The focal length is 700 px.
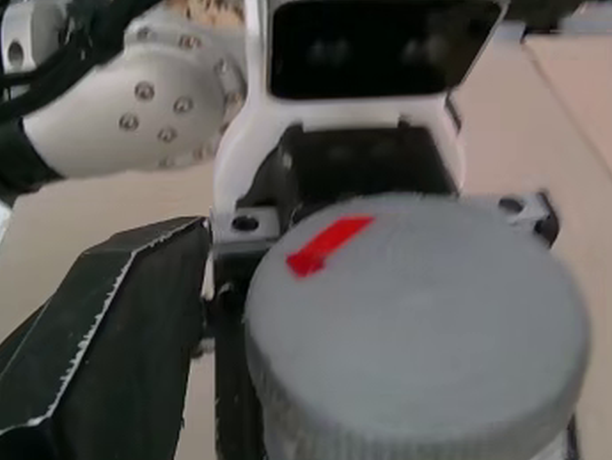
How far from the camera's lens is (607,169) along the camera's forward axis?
49.2cm

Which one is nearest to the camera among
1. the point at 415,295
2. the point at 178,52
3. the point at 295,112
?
the point at 415,295

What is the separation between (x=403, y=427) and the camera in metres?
0.081

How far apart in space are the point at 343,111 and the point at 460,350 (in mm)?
76

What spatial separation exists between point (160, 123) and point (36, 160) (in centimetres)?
4.6

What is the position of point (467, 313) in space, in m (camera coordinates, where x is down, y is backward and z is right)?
(0.011, -0.094, 0.022)

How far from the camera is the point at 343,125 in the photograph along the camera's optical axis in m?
0.155

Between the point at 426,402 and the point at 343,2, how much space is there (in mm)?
64

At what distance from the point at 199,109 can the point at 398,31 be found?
0.423 feet

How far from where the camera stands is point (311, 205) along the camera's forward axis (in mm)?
139

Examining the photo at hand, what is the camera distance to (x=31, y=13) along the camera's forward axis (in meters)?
0.232

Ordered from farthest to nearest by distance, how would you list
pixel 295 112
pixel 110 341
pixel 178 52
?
pixel 178 52 > pixel 295 112 > pixel 110 341

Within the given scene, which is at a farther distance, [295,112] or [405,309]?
[295,112]

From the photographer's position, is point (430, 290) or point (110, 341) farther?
point (430, 290)

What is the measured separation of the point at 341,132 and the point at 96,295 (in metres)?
0.090

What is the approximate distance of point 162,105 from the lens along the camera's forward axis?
23.5cm

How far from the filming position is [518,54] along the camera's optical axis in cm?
63.1

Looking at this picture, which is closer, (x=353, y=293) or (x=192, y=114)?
(x=353, y=293)

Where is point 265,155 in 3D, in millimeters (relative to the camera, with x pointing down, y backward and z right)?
(-17, -161, -9)

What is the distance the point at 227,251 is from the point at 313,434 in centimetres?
5.6

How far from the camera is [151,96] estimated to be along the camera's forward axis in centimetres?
23.3

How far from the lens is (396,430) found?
8.1 centimetres

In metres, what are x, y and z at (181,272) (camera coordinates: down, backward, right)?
(0.005, -0.089, -0.015)
